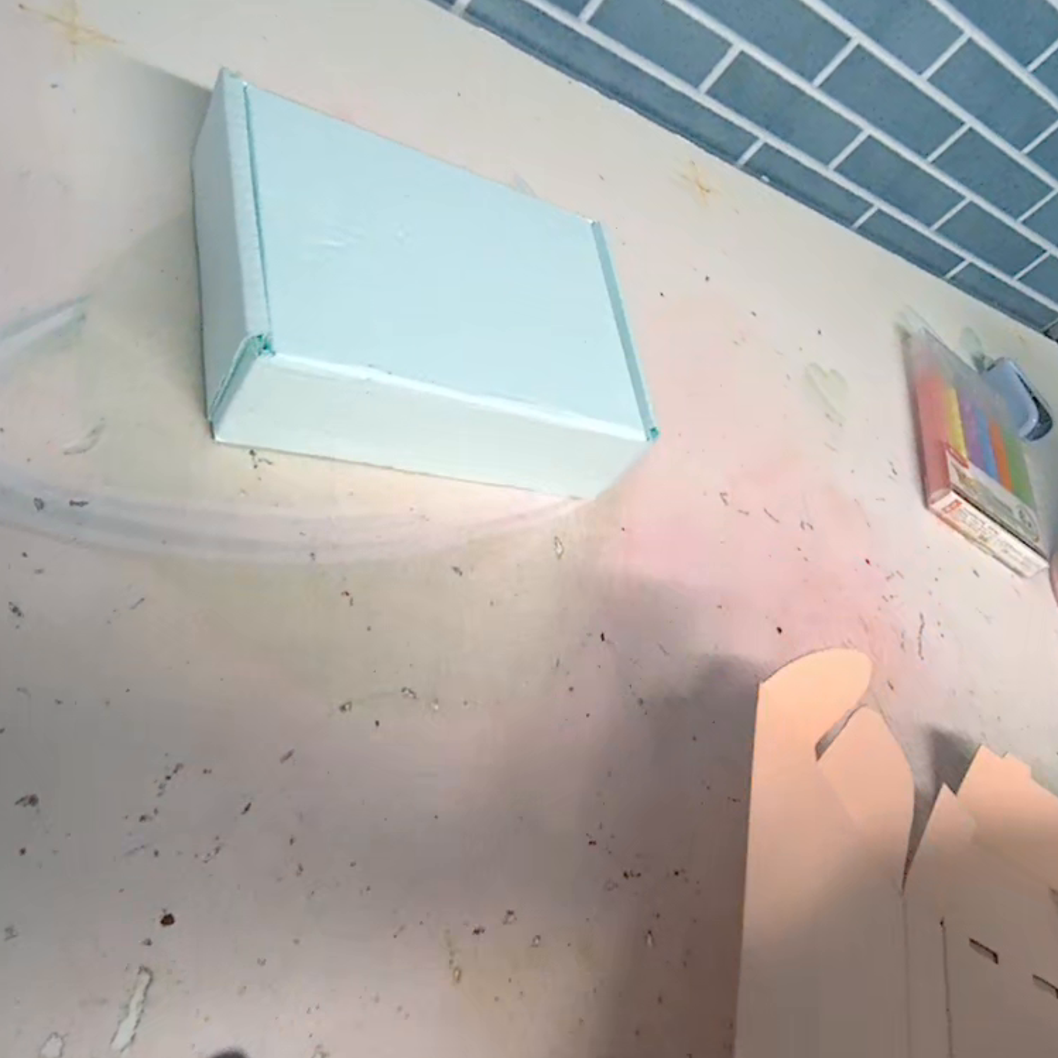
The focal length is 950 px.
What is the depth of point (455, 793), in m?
0.295
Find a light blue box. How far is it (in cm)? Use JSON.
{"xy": [408, 304], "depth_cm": 31.3}
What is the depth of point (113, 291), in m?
0.297
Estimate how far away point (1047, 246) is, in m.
0.817
